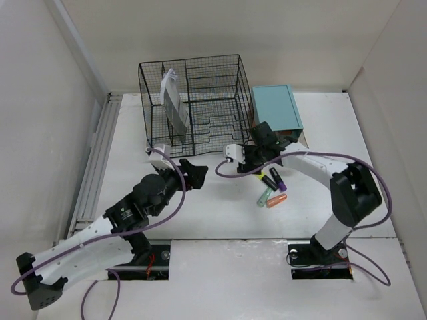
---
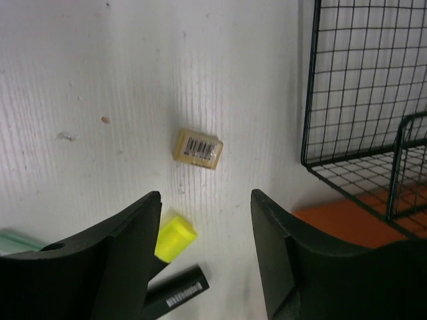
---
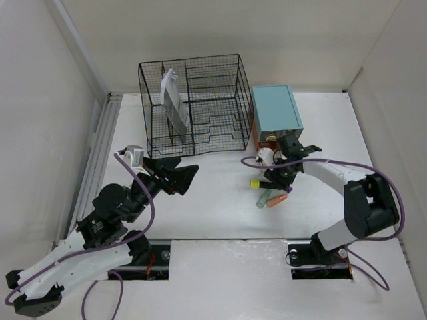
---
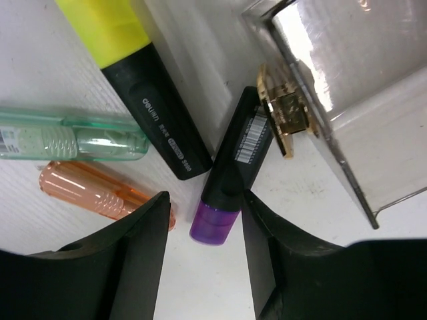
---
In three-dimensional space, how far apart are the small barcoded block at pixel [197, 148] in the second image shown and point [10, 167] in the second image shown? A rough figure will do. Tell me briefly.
My estimate is 124 mm.
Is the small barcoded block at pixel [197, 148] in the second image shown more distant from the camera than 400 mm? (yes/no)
No
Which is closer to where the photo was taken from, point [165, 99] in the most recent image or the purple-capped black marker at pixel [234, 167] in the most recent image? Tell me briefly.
Point [165, 99] in the most recent image is closer to the camera.
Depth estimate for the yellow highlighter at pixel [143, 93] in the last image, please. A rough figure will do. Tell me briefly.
Roughly 123 mm.
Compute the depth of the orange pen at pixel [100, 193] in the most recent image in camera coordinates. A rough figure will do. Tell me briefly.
Looks like 157 mm.
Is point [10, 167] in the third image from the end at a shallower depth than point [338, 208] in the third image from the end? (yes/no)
Yes
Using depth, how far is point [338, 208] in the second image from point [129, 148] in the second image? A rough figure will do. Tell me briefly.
Best guess: 192 mm.
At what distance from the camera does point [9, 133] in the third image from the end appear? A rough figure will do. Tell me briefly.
That's 166 mm.
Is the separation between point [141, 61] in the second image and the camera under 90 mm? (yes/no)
No
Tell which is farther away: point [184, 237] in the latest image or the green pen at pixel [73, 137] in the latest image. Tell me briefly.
Probably point [184, 237] in the latest image.
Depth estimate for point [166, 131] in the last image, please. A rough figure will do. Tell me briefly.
Roughly 135 mm from the viewpoint.
